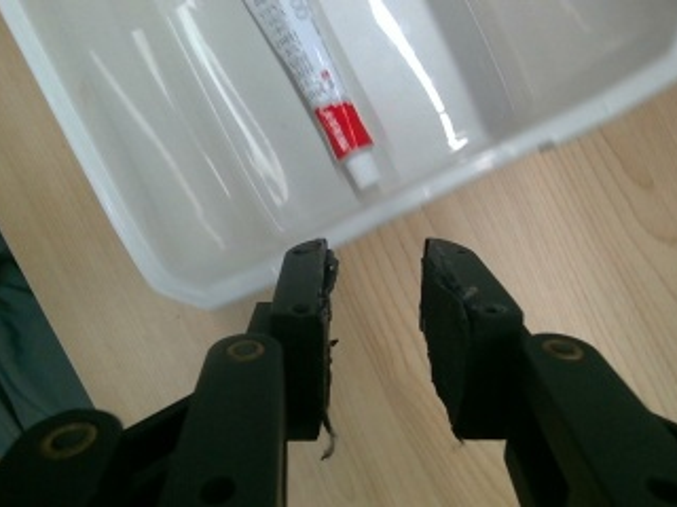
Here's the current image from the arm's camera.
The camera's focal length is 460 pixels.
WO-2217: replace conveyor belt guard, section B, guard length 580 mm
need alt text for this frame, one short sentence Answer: A robot gripper points toward a red and white tube lying in a white plastic tray on a wooden surface.
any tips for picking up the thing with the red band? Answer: Grip gently, don't squeeze it
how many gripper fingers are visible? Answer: Two fingers
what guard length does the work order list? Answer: The work order lists a guard length of 580 mm.
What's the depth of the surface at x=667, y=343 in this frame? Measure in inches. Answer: 9.8 inches
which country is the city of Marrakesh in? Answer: Marrakesh is in Morocco.
